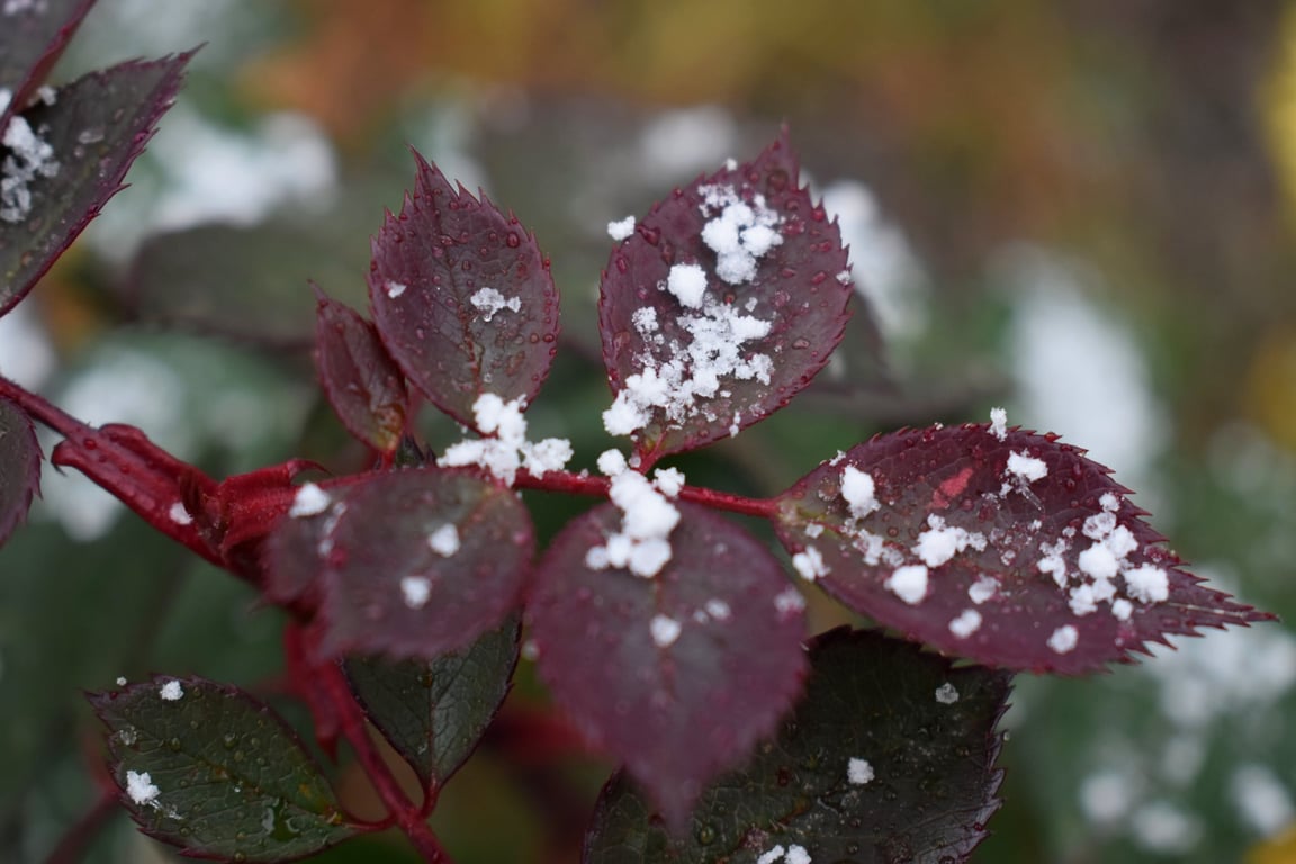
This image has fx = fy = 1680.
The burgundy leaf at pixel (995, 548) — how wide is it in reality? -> 1.4 centimetres.
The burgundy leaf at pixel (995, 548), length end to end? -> 3.0 centimetres.
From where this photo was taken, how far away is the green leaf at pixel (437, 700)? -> 11.0 centimetres.
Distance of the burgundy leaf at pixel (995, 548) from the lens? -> 10.2 centimetres.
